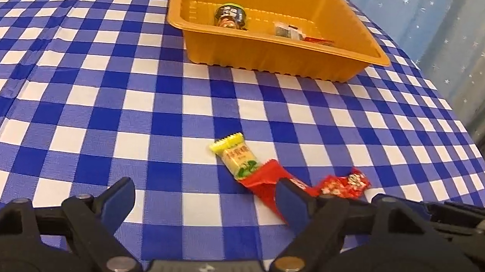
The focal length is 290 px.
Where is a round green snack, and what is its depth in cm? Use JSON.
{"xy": [230, 15], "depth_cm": 38.5}
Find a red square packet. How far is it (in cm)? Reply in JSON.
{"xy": [266, 183], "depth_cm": 20.4}
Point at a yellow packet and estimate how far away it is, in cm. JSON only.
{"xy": [235, 160], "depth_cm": 22.7}
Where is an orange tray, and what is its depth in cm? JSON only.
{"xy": [295, 62], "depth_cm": 32.0}
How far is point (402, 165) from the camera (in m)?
0.265
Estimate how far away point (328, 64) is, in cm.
32.0
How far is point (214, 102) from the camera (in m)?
0.286
